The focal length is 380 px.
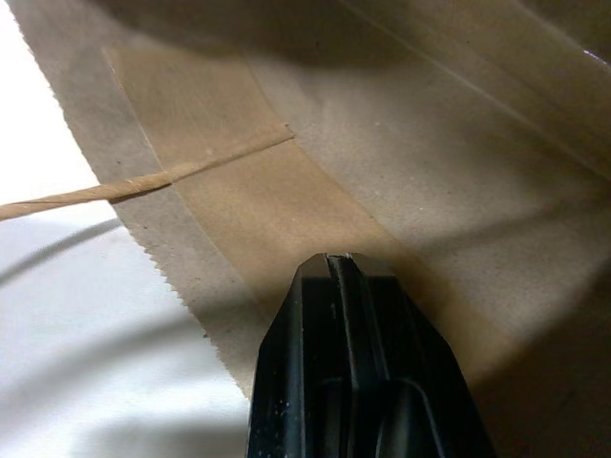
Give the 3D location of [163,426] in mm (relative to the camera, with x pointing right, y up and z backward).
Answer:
(-34, -49, -92)

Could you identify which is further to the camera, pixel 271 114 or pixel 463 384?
pixel 271 114

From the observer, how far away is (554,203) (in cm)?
10.7

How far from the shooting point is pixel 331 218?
109 millimetres

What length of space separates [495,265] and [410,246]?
0.02 meters

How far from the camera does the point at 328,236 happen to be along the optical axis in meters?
0.10

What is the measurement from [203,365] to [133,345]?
2.1cm

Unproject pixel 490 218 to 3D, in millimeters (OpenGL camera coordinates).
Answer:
(54, 3, -106)

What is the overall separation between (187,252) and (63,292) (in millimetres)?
38

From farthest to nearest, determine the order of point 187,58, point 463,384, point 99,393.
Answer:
point 187,58
point 99,393
point 463,384

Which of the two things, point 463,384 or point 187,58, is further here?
point 187,58

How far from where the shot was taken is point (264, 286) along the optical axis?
9.8 centimetres

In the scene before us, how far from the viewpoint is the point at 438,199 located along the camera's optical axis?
4.36 inches

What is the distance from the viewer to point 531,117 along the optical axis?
0.12m

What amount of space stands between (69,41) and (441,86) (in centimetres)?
12.6

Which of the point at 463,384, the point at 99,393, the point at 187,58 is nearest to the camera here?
the point at 463,384

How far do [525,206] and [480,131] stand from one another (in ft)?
0.09

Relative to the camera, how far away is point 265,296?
0.10 meters

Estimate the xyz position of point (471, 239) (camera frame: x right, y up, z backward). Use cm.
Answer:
(4.7, -0.3, -10.4)

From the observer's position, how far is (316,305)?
0.233 ft

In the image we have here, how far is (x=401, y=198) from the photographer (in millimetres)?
113

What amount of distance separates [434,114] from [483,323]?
6.7cm
